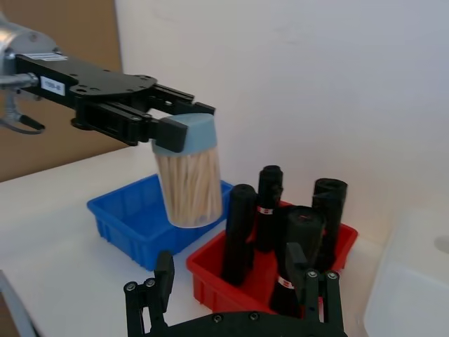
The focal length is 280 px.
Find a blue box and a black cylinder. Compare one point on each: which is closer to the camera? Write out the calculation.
Blue box: at (130, 213), depth ≈ 57.7 cm
Black cylinder: at (237, 258), depth ≈ 40.1 cm
Depths: 40.1 < 57.7
Answer: black cylinder
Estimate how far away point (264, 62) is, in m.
0.566
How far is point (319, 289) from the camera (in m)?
0.140
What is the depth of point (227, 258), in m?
0.408
